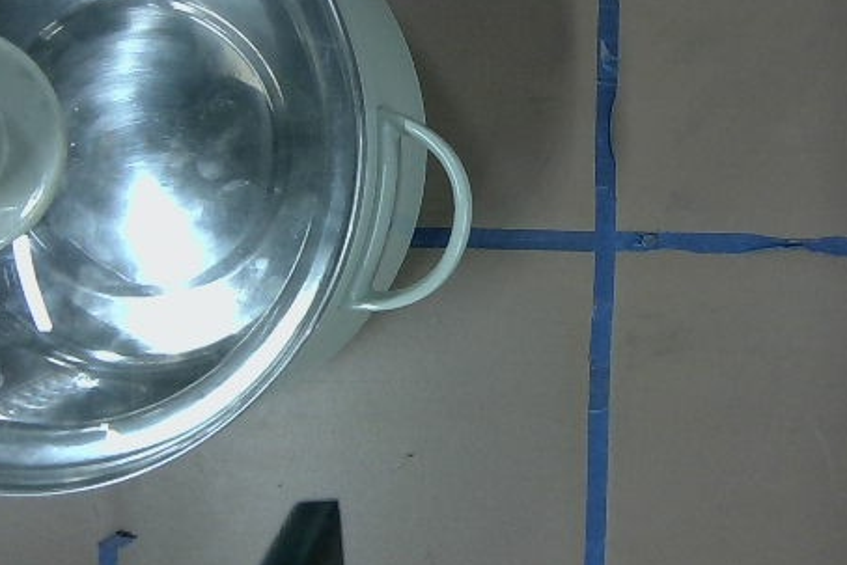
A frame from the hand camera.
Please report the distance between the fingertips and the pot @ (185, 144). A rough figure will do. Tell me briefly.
About 11 inches from the pot.
